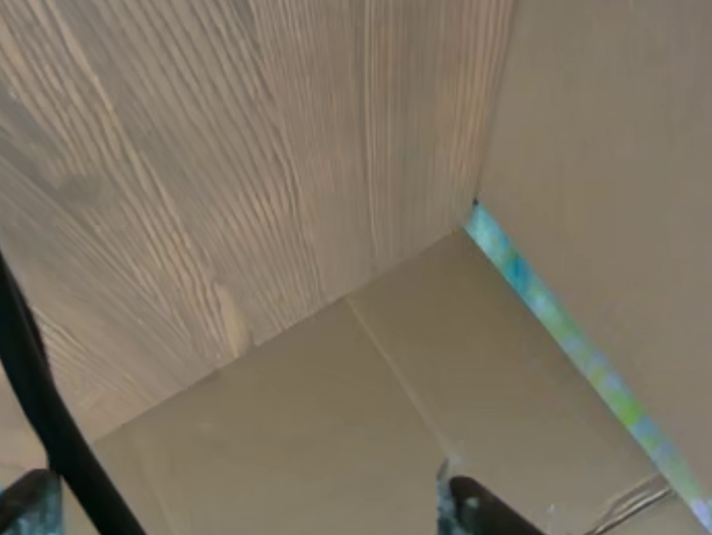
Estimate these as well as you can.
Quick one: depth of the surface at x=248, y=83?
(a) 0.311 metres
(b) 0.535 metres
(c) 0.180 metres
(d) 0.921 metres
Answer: (b)
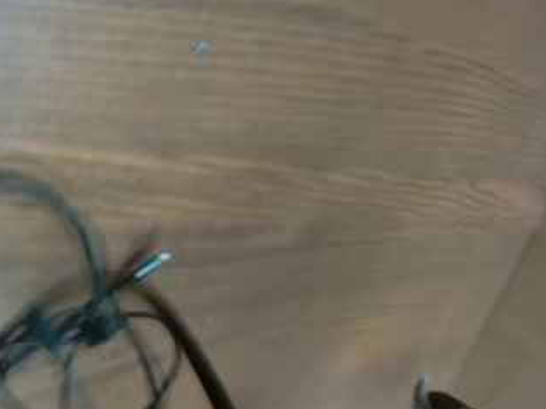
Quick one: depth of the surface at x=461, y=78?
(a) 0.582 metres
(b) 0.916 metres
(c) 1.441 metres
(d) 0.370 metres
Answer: (a)
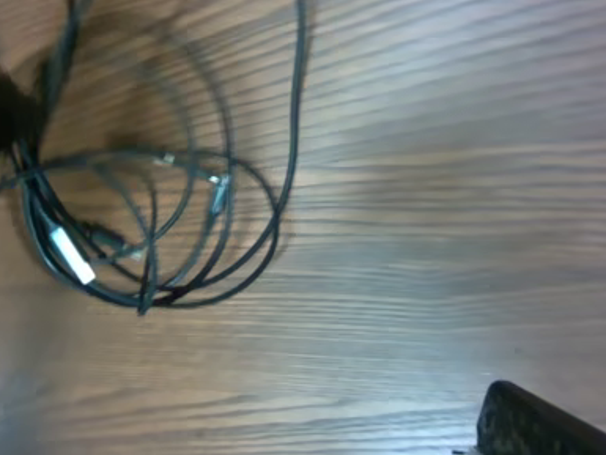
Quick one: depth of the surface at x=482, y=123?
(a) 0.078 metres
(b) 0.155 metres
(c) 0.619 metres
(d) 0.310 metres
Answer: (d)
